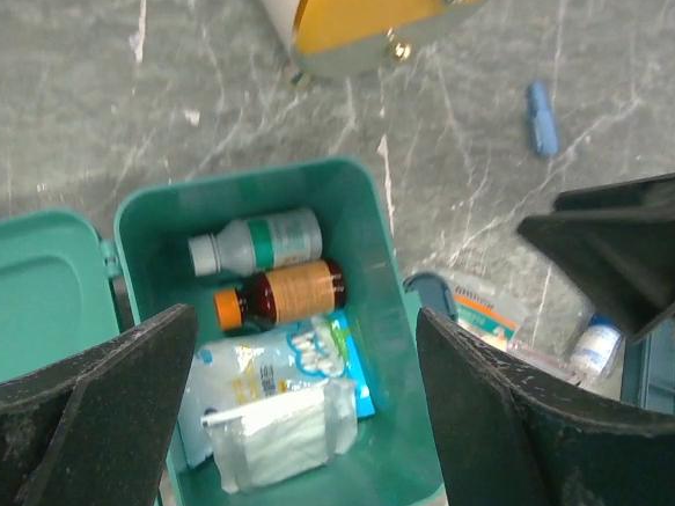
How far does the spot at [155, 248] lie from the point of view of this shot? ~33.7 cm.
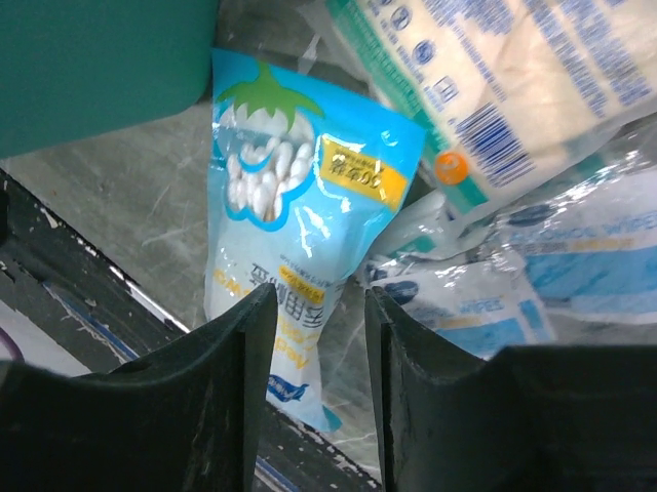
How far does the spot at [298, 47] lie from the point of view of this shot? ~14.6 cm.
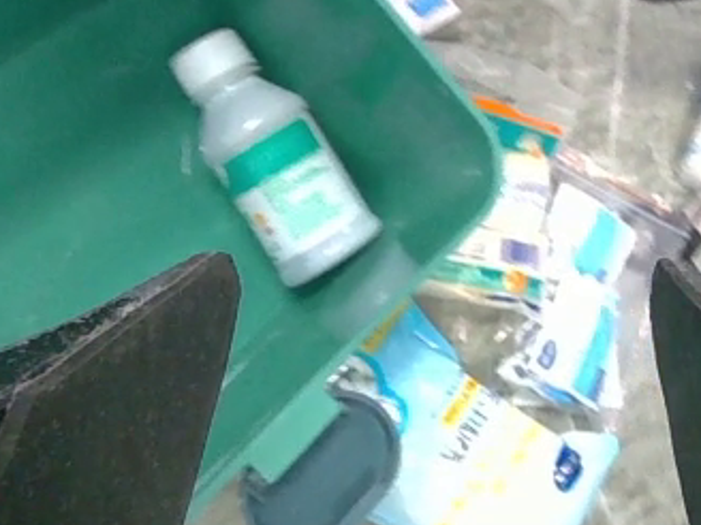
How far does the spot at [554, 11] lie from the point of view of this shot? ~42.1 cm.
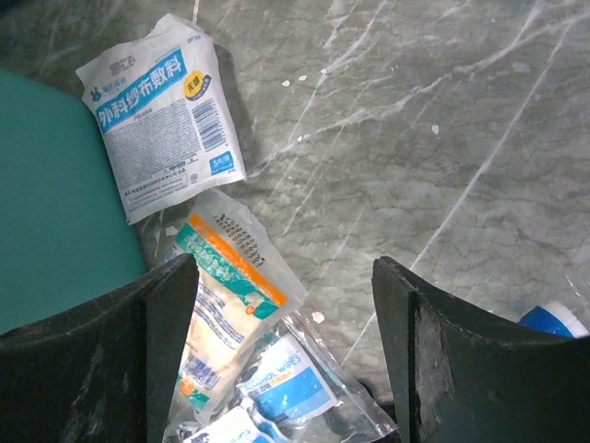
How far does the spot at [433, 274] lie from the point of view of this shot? ~22.0 cm.
